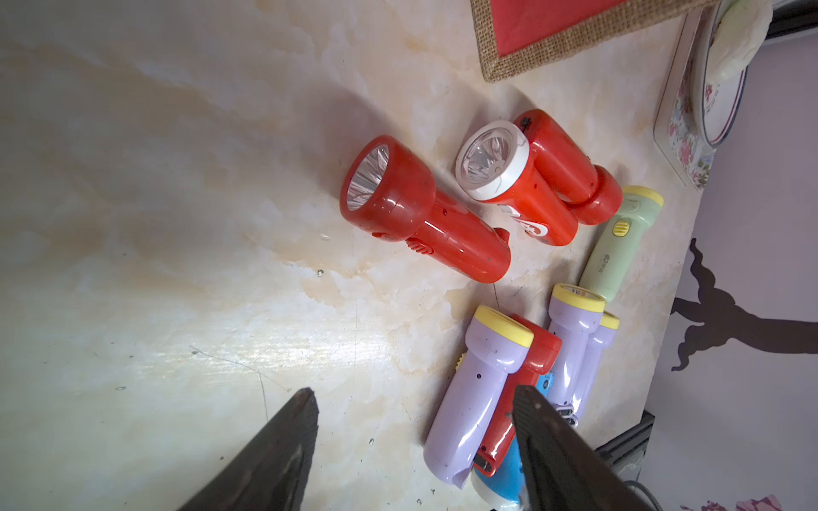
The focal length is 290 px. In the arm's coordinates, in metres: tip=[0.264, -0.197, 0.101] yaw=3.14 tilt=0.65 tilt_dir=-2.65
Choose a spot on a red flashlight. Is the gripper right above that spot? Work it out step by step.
Red flashlight: at (393, 201)
Where the gripper would land: (329, 313)
Error right in the image ≈ 0.018 m
Error up in the image ≈ 0.062 m
Image right, in the arm's axes = (cos(yaw), sin(yaw)) = (cos(3.14), sin(3.14)) = (-1.000, 0.002)
Image up, in the arm's axes = (-sin(yaw), cos(yaw)) = (-0.002, -1.000)
Move = error right × image right + error up × image up = 0.018 × (-1.000, 0.002) + 0.062 × (-0.002, -1.000) = (-0.018, -0.062) m
Target = tip + move = (0.264, -0.197) + (-0.018, -0.062) = (0.246, -0.259) m
Length of the move = √((-0.018)² + (-0.062)²) = 0.065 m
Lined up (within 0.02 m)? 0.065 ≥ 0.02, so no
